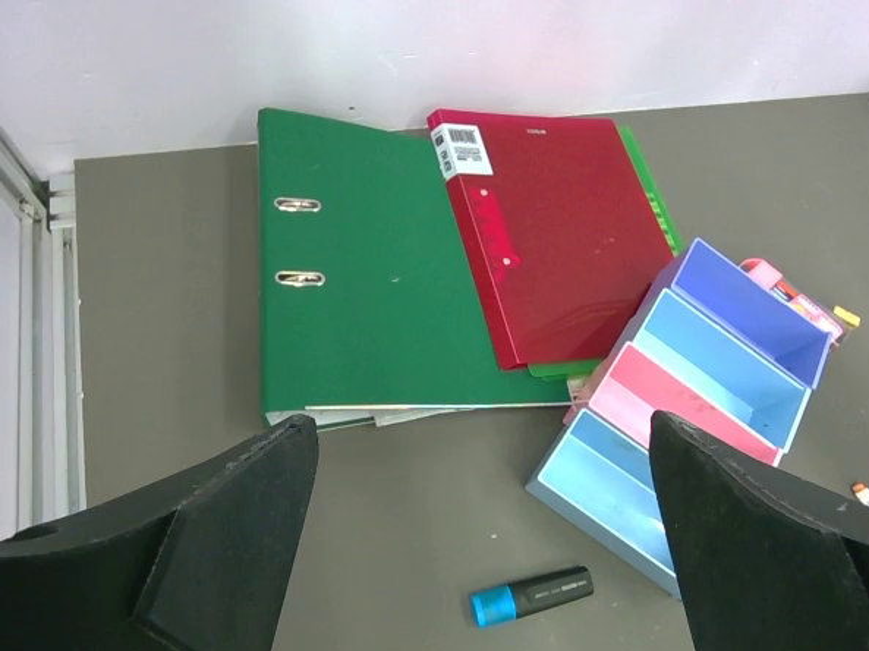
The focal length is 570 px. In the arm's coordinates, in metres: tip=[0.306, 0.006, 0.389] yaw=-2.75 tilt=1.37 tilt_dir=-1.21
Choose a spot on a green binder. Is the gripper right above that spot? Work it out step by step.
Green binder: at (372, 323)
Where the gripper would land: (415, 585)
Gap right in the picture ≈ -0.051 m
Gap up in the picture ≈ 0.203 m
Picture right, in the arm's axes = (cos(yaw), sin(yaw)) = (cos(-2.75), sin(-2.75)) = (-0.924, -0.382)
Picture up, in the arm's axes = (-sin(yaw), cos(yaw)) = (0.382, -0.924)
Move = gap right × picture right + gap up × picture up = -0.051 × (-0.924, -0.382) + 0.203 × (0.382, -0.924) = (0.125, -0.168) m
Target = tip + move = (0.306, 0.006) + (0.125, -0.168) = (0.431, -0.162) m
Length of the move = √(0.125² + (-0.168)²) = 0.209 m
Lined up (within 0.02 m)? 0.209 ≥ 0.02, so no
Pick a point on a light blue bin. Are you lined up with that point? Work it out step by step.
Light blue bin: at (594, 475)
Where the gripper would land: (415, 585)
Gap right in the picture ≈ 0.159 m
Gap up in the picture ≈ 0.098 m
Picture right, in the arm's axes = (cos(yaw), sin(yaw)) = (cos(-2.75), sin(-2.75)) = (-0.924, -0.382)
Picture up, in the arm's axes = (-sin(yaw), cos(yaw)) = (0.382, -0.924)
Move = gap right × picture right + gap up × picture up = 0.159 × (-0.924, -0.382) + 0.098 × (0.382, -0.924) = (-0.109, -0.151) m
Target = tip + move = (0.306, 0.006) + (-0.109, -0.151) = (0.197, -0.145) m
Length of the move = √((-0.109)² + (-0.151)²) = 0.186 m
Lined up (within 0.02 m)? 0.186 ≥ 0.02, so no
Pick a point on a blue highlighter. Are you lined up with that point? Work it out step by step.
Blue highlighter: at (509, 601)
Where the gripper would land: (415, 585)
Gap right in the picture ≈ 0.076 m
Gap up in the picture ≈ -0.012 m
Picture right, in the arm's axes = (cos(yaw), sin(yaw)) = (cos(-2.75), sin(-2.75)) = (-0.924, -0.382)
Picture up, in the arm's axes = (-sin(yaw), cos(yaw)) = (0.382, -0.924)
Move = gap right × picture right + gap up × picture up = 0.076 × (-0.924, -0.382) + (-0.012) × (0.382, -0.924) = (-0.075, -0.018) m
Target = tip + move = (0.306, 0.006) + (-0.075, -0.018) = (0.231, -0.012) m
Length of the move = √((-0.075)² + (-0.018)²) = 0.077 m
Lined up (within 0.02 m)? 0.077 ≥ 0.02, so no
